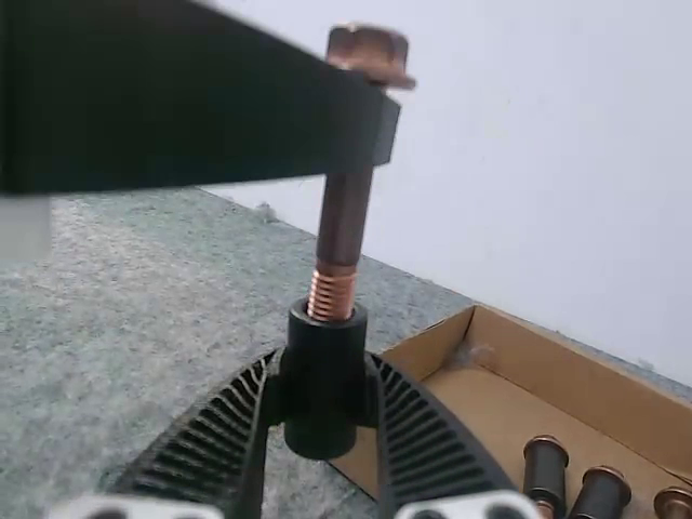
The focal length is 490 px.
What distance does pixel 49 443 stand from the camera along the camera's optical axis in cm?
27.2

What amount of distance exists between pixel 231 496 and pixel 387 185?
0.514m

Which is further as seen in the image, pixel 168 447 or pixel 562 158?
pixel 562 158

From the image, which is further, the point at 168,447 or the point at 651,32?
the point at 651,32

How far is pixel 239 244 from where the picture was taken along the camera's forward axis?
0.587m

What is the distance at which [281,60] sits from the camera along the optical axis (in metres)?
0.072

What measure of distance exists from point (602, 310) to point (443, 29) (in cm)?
33.1

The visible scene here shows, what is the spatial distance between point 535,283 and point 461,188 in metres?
0.133

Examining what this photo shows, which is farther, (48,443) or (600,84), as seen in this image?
(600,84)

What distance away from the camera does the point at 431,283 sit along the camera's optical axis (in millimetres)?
589

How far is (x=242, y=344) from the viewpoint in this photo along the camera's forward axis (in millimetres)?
392

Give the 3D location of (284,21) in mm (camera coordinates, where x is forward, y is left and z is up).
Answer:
(600, 70, 288)

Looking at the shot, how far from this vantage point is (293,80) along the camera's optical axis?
7.5 cm

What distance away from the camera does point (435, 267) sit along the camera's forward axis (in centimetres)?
58.0

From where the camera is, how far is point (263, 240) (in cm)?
61.4

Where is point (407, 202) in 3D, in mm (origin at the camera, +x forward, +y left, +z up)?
(565, -76, 62)

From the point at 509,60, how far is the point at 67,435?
47.0 centimetres

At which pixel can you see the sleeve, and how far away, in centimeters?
(321,378), 11.4 centimeters
